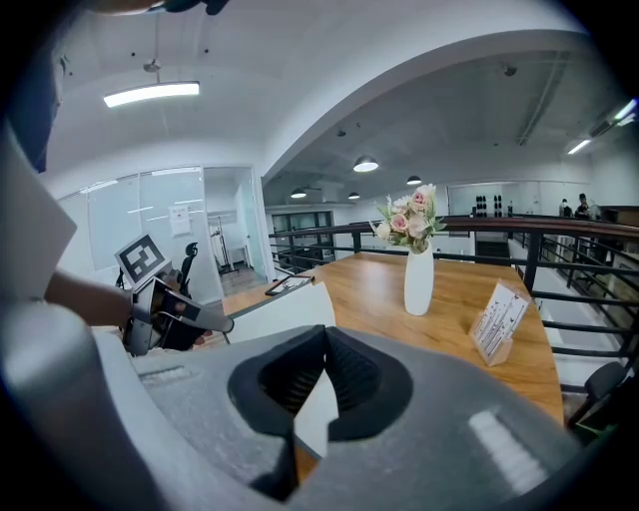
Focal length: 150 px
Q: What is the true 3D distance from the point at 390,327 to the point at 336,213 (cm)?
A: around 601.3 centimeters
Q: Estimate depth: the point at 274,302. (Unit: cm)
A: around 23.5 centimeters
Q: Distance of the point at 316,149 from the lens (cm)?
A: around 354.3 centimeters
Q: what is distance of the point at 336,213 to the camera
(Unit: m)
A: around 6.065 meters
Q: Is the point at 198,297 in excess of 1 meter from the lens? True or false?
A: true
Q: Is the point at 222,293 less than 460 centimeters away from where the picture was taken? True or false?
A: true
